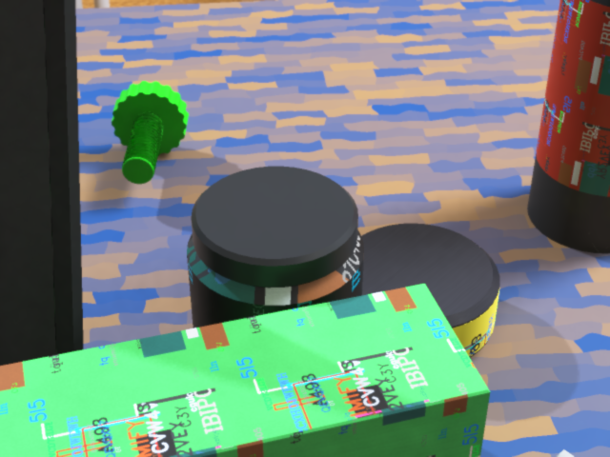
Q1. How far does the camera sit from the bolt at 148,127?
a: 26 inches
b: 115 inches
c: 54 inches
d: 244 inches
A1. a

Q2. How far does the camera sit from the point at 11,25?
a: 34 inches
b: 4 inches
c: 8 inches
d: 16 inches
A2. d

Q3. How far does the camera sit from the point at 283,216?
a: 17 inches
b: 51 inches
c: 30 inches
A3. a

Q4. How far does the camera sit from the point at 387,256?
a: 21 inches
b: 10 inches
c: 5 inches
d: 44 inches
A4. a

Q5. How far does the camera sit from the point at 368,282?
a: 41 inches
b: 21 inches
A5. b

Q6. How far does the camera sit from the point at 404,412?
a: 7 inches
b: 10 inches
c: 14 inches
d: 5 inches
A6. c

